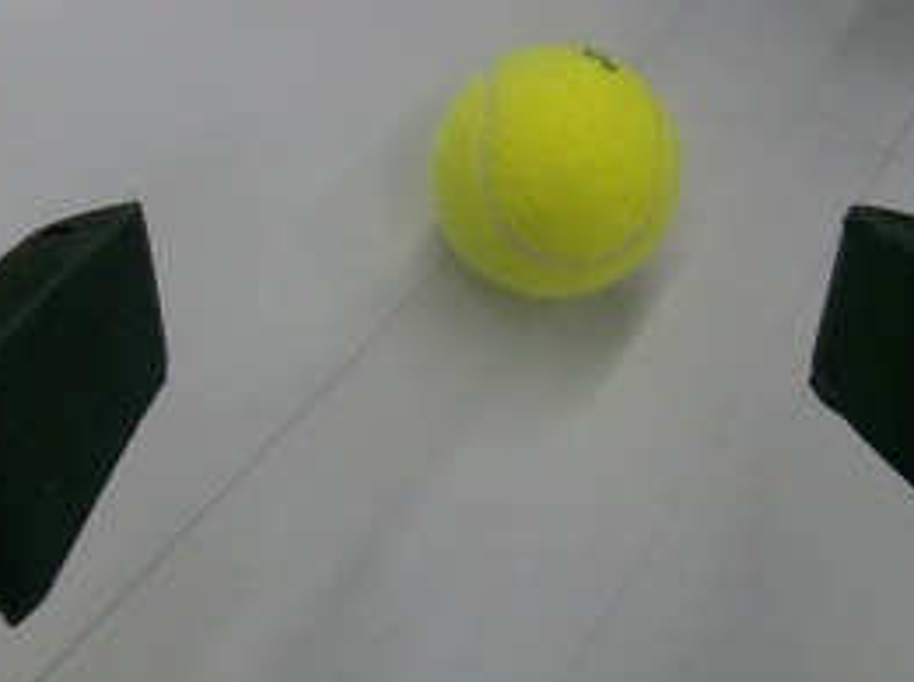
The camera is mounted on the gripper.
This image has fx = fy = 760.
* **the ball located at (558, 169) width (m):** 0.06
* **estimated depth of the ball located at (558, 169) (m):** 0.18
